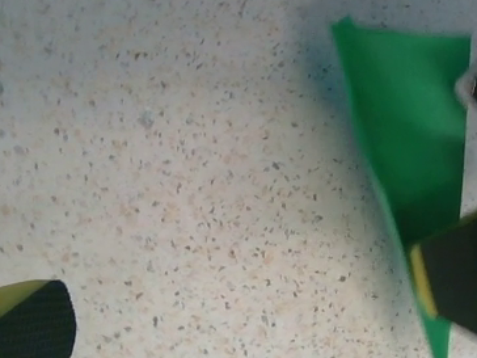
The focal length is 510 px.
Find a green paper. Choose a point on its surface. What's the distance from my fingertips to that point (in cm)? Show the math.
Where the fingertips would meet: pixel (313, 308), depth ~ 9.3 cm
Green paper: pixel (409, 116), depth ~ 26.0 cm
Ahead = object depth - fingertip depth = 26.0 - 9.3 = 16.7 cm
Right of the fingertips ~ 5.1 cm
Down from the fingertips ~ -3.7 cm
Distance = sqrt(ahead**2 + right**2 + down**2) = sqrt(16.7**2 + 5.1**2 + (-3.7)**2) = 17.8 cm
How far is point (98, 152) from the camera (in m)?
0.23
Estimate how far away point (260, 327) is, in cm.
25.8
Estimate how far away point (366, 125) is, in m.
0.27
